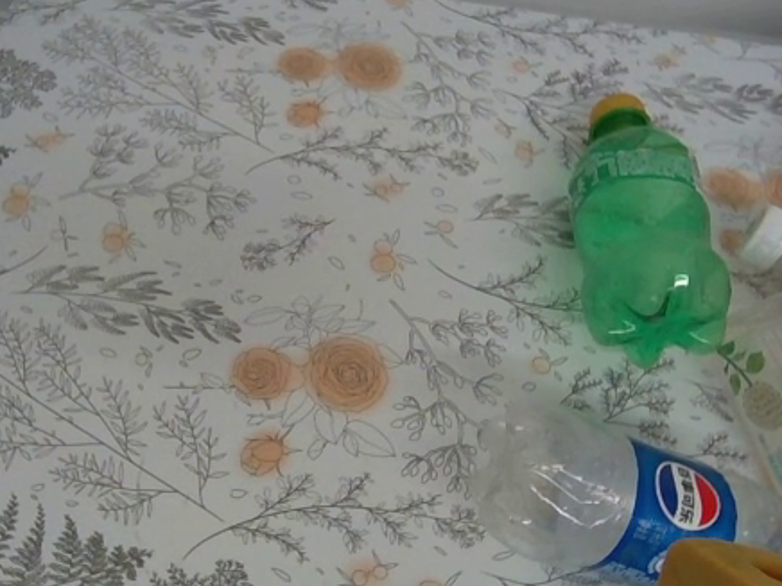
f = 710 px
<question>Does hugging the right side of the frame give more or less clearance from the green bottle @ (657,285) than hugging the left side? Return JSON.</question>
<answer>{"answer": "less"}</answer>
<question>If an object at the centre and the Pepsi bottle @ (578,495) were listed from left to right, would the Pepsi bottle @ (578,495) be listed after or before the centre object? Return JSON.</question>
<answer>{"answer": "after"}</answer>
